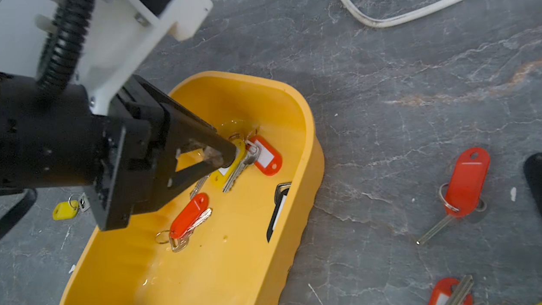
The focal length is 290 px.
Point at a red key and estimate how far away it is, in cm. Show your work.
Position in the image: (197, 205)
Edge pixels: (171, 237), (206, 194)
Span in the image = sqrt((206 - 171)^2 + (237 - 194)^2) = 55 px
Actual span: about 5.2 cm
Depth = focal length * actual span / span in the image = 290 * 5.2 / 55 = 27.4 cm
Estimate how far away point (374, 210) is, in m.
0.23
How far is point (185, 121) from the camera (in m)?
0.19
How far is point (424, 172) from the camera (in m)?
0.22
